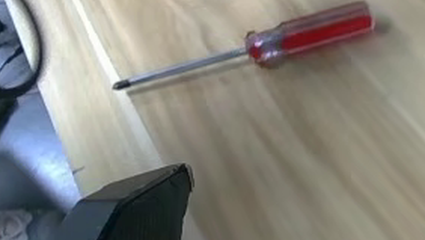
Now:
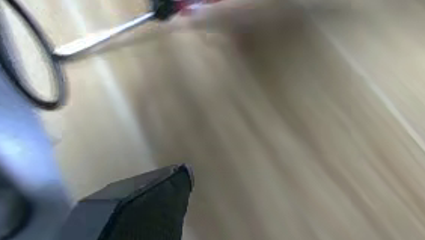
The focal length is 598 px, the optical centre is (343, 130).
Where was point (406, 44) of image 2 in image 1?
[423, 53]
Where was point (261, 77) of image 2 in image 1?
[277, 95]
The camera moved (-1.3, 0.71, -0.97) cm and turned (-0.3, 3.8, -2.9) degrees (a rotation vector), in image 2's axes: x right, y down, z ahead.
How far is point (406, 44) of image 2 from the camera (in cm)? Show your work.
In image 1: (423, 53)
Lens distortion: small
Without the rotation = (423, 53) rotated by (0.3, -3.8, 2.9) degrees = (387, 53)
Disparity in x = 387 - 406 = -19 px
Pixels from centre = 387 - 343 = 44 px
Depth = (focal length * move right - pixels from centre * move ahead) / disparity = (598 * (-1.3) - 44 * (-0.97)) / (-19) = (-777.4 - (-42.68)) / (-19) = -734.72 / (-19) = 38.7 cm
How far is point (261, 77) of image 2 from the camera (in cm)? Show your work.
In image 1: (277, 95)
Lens distortion: small
Without the rotation = (277, 95) rotated by (0.3, -3.8, 2.9) degrees = (238, 87)
Disparity in x = 238 - 261 = -23 px
Pixels from centre = 238 - 343 = -105 px
Depth = (focal length * move right - pixels from centre * move ahead) / disparity = (598 * (-1.3) - (-105) * (-0.97)) / (-23) = (-777.4 - 101.85) / (-23) = -879.25 / (-23) = 38.2 cm
